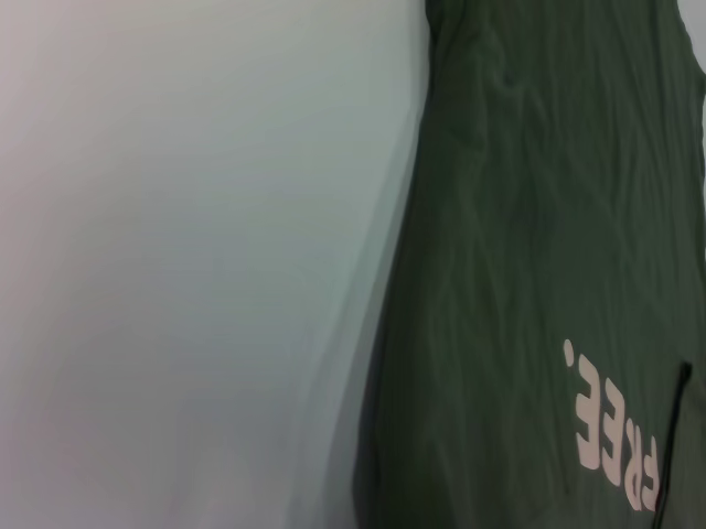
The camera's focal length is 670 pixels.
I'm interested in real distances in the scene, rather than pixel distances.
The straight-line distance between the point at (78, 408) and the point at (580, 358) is 27.1 centimeters.
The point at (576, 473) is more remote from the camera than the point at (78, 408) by 18.9 centimeters.
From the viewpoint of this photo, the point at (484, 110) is 24.6 centimeters away.
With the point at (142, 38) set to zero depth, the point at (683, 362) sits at 37.0 centimeters.
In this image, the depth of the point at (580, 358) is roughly 33.6 centimeters.
